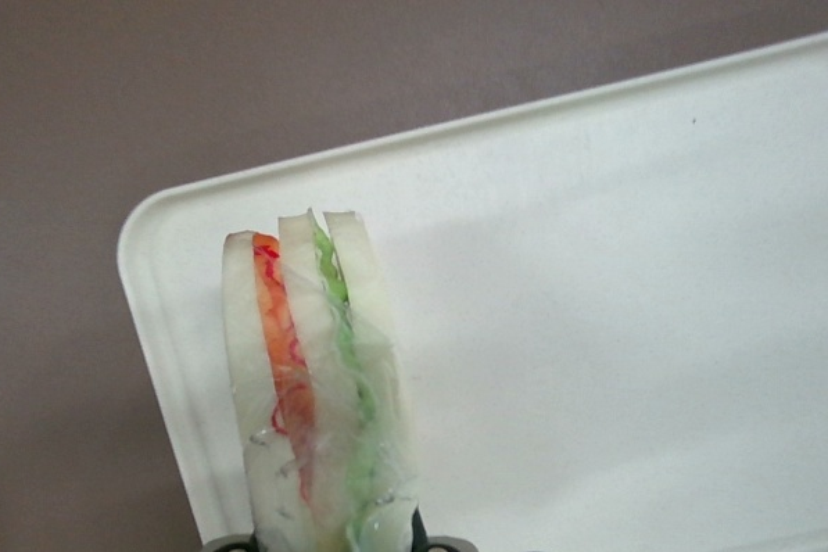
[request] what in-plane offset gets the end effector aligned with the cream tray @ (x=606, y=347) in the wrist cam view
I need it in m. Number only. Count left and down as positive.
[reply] -0.124, -0.030
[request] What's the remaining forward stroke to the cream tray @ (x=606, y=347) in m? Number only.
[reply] 0.115
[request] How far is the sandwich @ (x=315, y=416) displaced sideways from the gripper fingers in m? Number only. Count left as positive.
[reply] +0.005
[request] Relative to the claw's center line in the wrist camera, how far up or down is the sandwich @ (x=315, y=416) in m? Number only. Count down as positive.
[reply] -0.040
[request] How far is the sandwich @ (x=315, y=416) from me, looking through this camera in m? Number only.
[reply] 0.127
